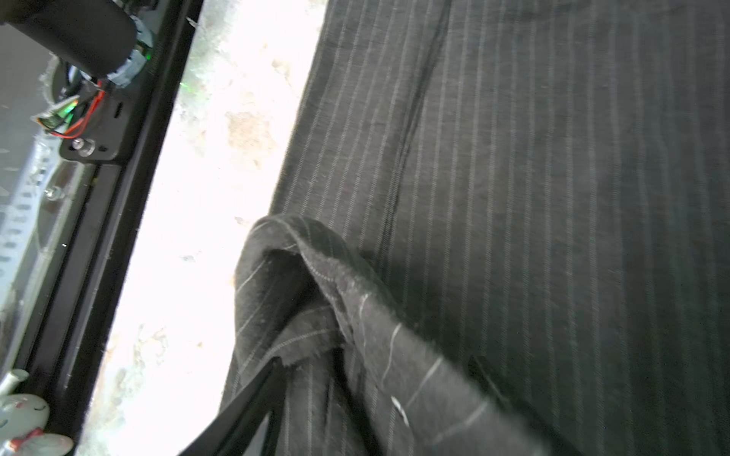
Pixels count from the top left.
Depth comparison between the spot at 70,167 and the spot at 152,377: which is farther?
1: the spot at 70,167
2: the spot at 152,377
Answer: 1: the spot at 70,167
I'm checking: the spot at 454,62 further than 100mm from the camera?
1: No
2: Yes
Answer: 2: Yes
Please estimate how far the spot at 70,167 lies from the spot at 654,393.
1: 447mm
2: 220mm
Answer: 1: 447mm
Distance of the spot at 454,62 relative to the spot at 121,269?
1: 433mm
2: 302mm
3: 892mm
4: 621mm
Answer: 2: 302mm
